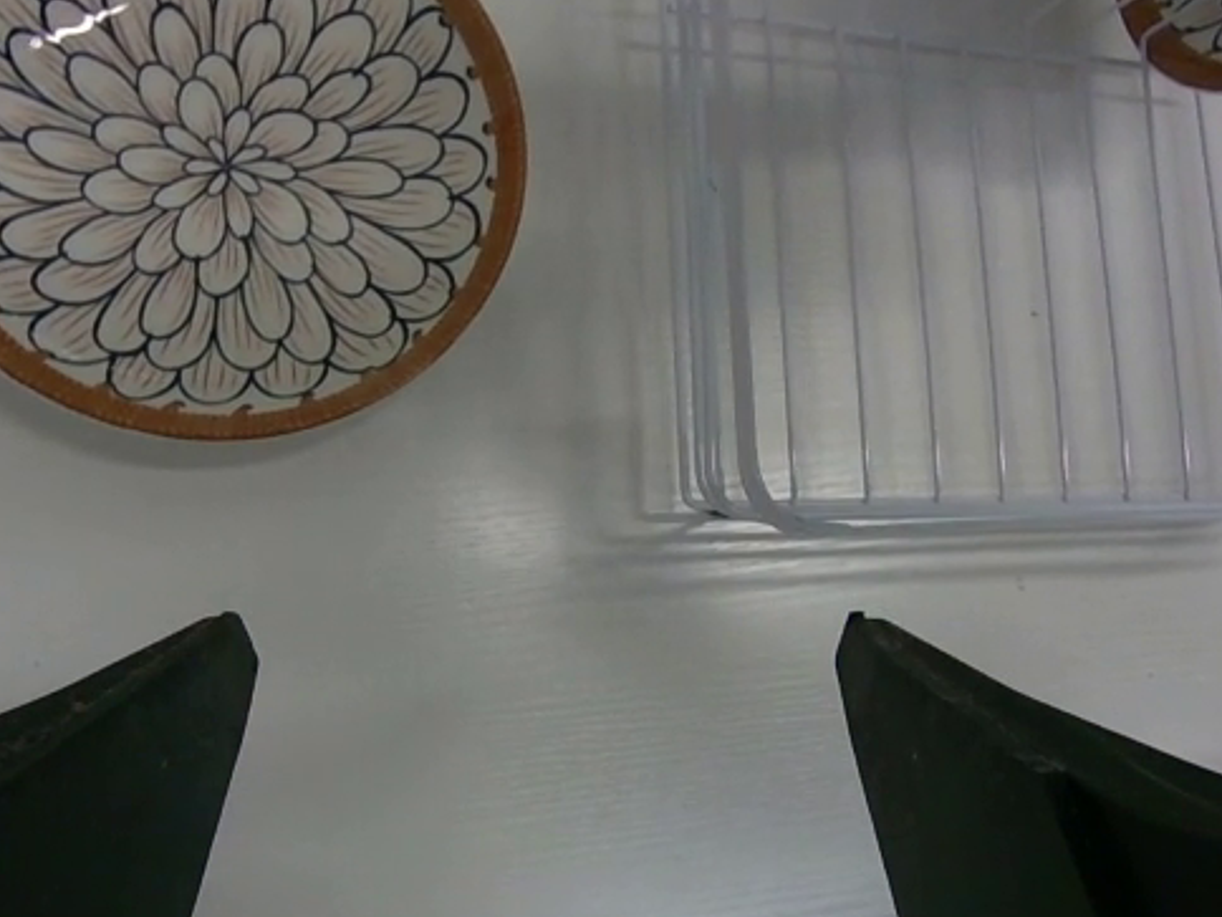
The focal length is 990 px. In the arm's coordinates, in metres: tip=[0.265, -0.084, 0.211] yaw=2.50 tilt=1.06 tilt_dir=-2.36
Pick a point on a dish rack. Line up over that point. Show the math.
Dish rack: at (1011, 281)
Where the gripper would land: (419, 664)
Error right in the picture ~ 0.249 m
Error up in the picture ~ 0.162 m
Picture right, in the arm's axes = (cos(yaw), sin(yaw)) = (cos(2.50), sin(2.50)) = (-0.801, 0.598)
Picture up, in the arm's axes = (-sin(yaw), cos(yaw)) = (-0.598, -0.801)
Move = error right * picture right + error up * picture up = 0.249 * (-0.801, 0.598) + 0.162 * (-0.598, -0.801) = (-0.296, 0.019) m
New position = tip + move = (0.265, -0.084) + (-0.296, 0.019) = (-0.031, -0.065) m
Length of the move = sqrt((-0.296)**2 + 0.019**2) = 0.297 m
Lined up before the move (within 0.02 m)? 0.297 >= 0.02, so no
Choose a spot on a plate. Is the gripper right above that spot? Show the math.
Plate: at (198, 150)
Where the gripper would land: (419, 664)
Error right in the picture ~ -0.080 m
Error up in the picture ~ 0.176 m
Picture right, in the arm's axes = (cos(yaw), sin(yaw)) = (cos(2.50), sin(2.50)) = (-0.801, 0.598)
Picture up, in the arm's axes = (-sin(yaw), cos(yaw)) = (-0.598, -0.801)
Move = error right * picture right + error up * picture up = -0.080 * (-0.801, 0.598) + 0.176 * (-0.598, -0.801) = (-0.041, -0.189) m
New position = tip + move = (0.265, -0.084) + (-0.041, -0.189) = (0.224, -0.273) m
Length of the move = sqrt((-0.041)**2 + (-0.189)**2) = 0.193 m
Lined up (within 0.02 m)? 0.193 >= 0.02, so no
